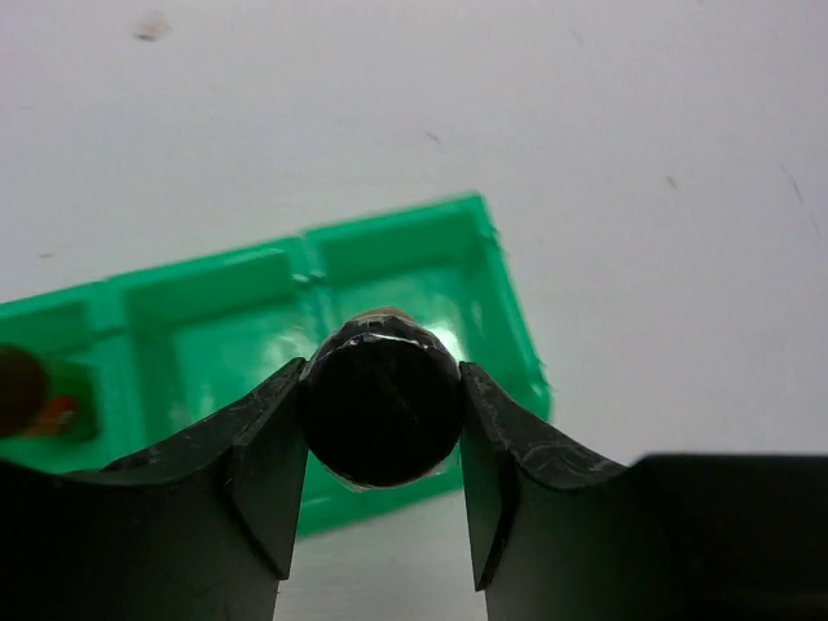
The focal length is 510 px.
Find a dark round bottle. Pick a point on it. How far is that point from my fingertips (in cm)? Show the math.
Where the fingertips would meet: pixel (386, 372), depth ≈ 14.9 cm
Dark round bottle: pixel (381, 382), depth ≈ 11.8 cm
Ahead = object depth − fingertip depth = 11.8 − 14.9 = -3.1 cm
Right of the fingertips ≈ 0.0 cm
Down from the fingertips ≈ -0.1 cm
Total distance = √(ahead² + right² + down²) = √((-3.1)² + 0.0² + (-0.1)²) = 3.1 cm
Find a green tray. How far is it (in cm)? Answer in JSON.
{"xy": [176, 339], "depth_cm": 37.2}
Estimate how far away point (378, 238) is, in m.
0.33
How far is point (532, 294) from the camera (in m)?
0.40
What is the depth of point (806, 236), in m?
0.43
